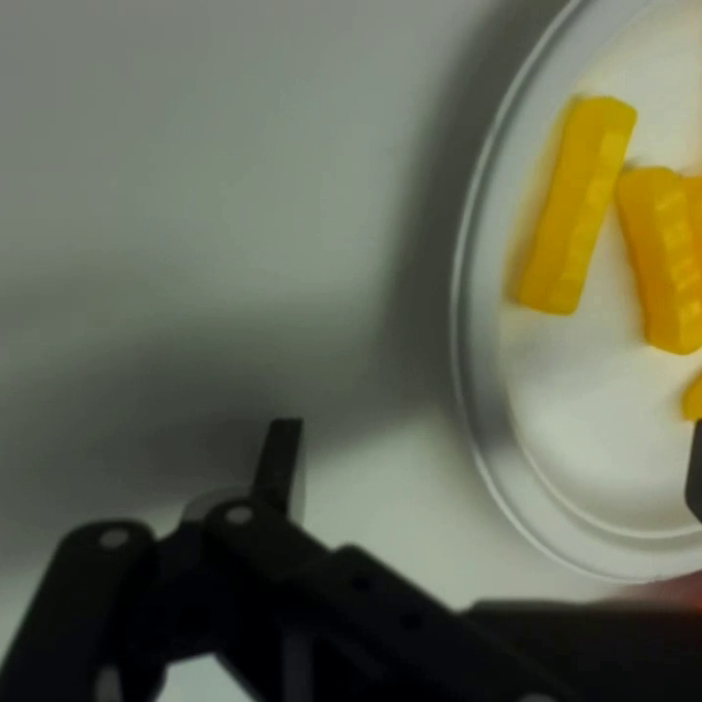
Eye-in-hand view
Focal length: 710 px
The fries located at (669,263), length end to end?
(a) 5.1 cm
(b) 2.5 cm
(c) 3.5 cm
(a) 5.1 cm
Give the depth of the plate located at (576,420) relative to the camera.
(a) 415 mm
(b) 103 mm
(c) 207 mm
(c) 207 mm
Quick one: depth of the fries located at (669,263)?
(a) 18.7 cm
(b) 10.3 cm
(a) 18.7 cm
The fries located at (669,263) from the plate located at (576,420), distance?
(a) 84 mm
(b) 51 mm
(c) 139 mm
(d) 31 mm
(b) 51 mm
